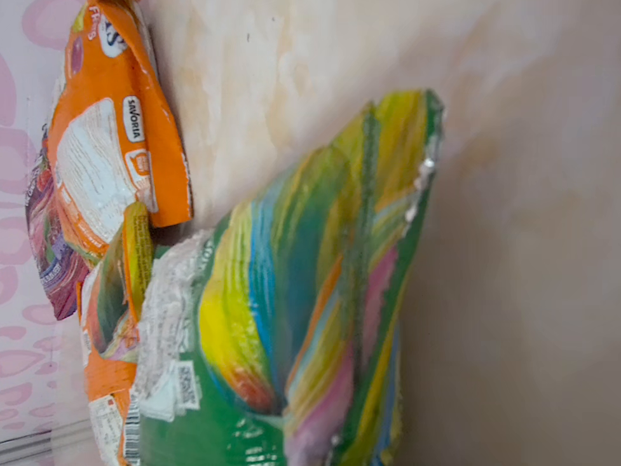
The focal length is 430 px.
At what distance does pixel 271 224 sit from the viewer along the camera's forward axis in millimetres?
92

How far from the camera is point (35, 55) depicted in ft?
1.230

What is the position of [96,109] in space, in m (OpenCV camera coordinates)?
(-0.104, -0.055, 0.221)

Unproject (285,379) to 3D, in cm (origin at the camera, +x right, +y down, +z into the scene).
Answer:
(-0.5, 2.6, 8.0)

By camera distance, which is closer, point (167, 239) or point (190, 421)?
point (190, 421)

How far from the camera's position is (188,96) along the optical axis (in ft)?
0.678

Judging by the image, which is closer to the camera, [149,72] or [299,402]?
[299,402]

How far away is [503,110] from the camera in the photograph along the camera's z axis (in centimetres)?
8.3

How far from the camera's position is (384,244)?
76mm

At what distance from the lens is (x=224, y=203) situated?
18.0cm

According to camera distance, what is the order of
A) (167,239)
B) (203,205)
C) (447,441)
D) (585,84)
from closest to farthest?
(585,84) → (447,441) → (203,205) → (167,239)

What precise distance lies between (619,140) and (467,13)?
0.130 ft

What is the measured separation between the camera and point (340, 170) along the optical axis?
0.268 ft

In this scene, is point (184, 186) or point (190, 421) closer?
point (190, 421)

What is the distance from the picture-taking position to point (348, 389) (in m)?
0.072

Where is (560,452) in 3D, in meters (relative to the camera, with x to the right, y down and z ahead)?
(0.046, 0.038, 0.073)

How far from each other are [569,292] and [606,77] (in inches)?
1.31

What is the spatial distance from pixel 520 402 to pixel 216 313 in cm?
6.9

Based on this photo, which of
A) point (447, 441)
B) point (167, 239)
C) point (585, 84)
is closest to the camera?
point (585, 84)

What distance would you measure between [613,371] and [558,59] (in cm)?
5.1

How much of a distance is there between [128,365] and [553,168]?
18.1 cm

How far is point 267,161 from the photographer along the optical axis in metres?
0.153

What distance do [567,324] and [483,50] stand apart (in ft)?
0.171
